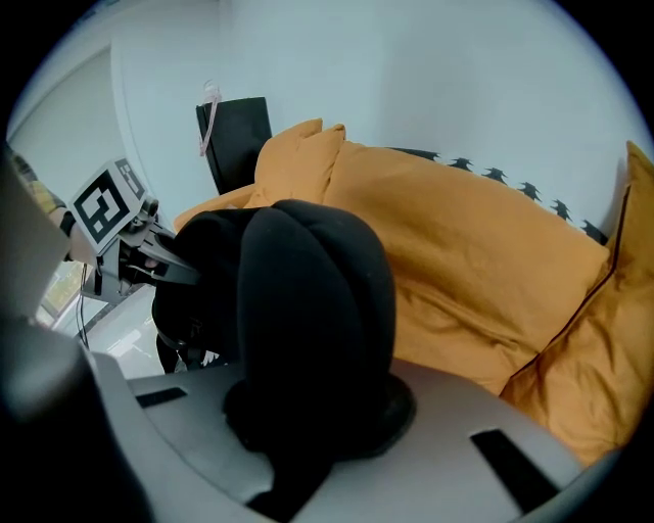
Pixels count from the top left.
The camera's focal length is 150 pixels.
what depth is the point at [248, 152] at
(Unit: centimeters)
~72.7 centimeters.

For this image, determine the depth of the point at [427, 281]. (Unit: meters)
~0.171 meters.

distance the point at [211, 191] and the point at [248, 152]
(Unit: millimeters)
~346 millimeters.

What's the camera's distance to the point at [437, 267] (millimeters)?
~158 millimeters.

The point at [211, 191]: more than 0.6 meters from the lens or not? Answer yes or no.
Yes.

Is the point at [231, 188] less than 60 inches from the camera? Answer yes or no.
Yes.

